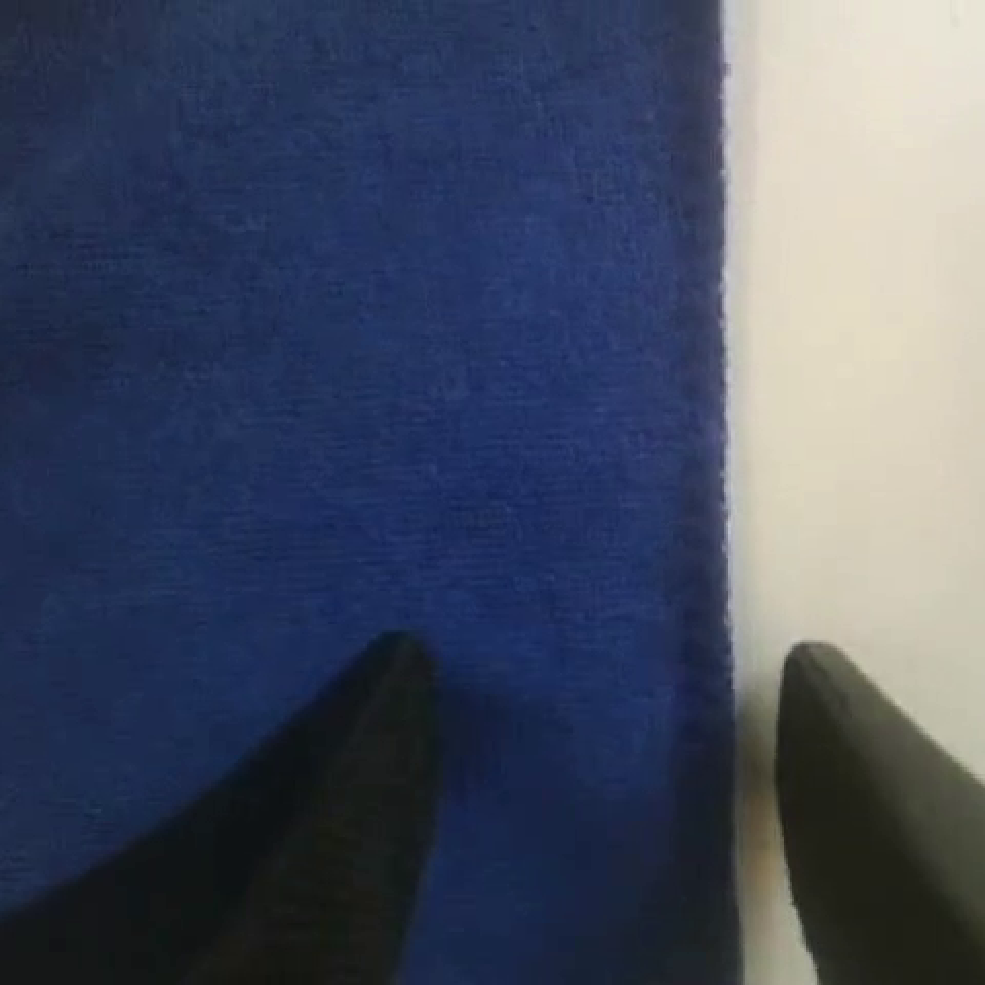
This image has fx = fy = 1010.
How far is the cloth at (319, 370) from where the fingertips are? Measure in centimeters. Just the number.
5.4

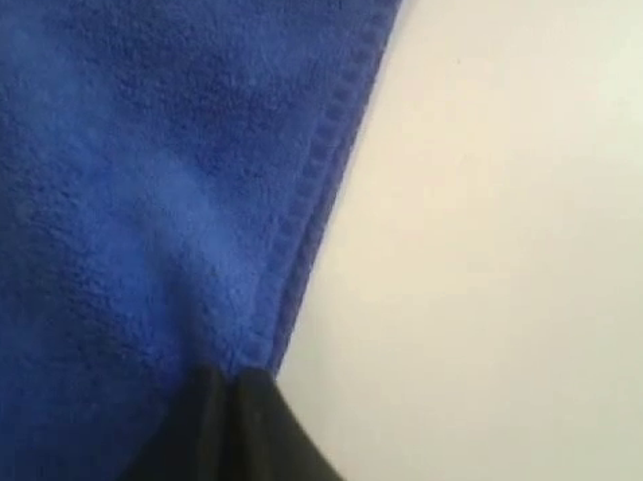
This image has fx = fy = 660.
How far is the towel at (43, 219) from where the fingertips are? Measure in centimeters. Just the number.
5.8

